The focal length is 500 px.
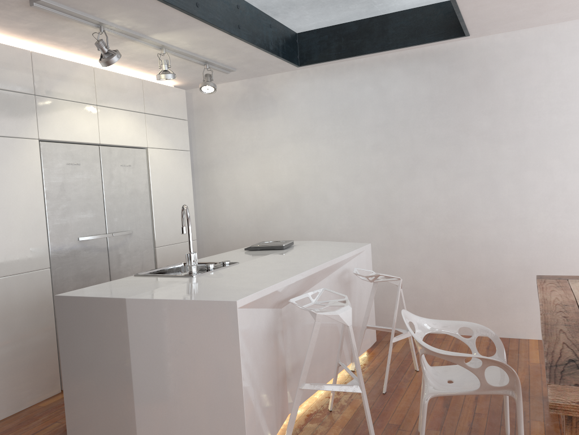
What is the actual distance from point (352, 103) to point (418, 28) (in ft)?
2.77

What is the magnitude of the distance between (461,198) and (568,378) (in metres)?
2.94

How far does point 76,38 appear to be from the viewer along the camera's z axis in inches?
138

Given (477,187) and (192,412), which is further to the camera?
(477,187)

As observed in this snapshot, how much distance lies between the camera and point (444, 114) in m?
4.29

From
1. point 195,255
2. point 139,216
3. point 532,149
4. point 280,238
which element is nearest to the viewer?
point 195,255

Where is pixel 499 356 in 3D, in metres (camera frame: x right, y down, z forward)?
(1.08, 0.71, 2.57)

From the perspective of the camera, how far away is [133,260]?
436cm

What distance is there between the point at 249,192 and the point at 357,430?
290cm

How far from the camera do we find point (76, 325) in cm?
244

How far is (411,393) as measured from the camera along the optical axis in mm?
3219

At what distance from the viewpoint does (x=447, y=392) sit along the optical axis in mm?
2289

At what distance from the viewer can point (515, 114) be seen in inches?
160

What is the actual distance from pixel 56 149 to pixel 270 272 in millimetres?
1961

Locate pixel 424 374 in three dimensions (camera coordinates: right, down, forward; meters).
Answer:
(0.64, 0.75, 2.39)

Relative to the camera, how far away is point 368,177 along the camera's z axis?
4.62 meters

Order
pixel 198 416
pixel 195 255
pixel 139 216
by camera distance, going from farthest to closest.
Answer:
pixel 139 216 > pixel 195 255 > pixel 198 416

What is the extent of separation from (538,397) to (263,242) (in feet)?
7.18

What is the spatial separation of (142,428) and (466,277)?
9.88ft

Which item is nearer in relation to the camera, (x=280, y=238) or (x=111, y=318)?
(x=111, y=318)

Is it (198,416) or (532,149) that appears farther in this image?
(532,149)

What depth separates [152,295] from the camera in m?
2.34

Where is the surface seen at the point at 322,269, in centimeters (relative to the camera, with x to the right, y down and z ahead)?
(21, 33, 316)
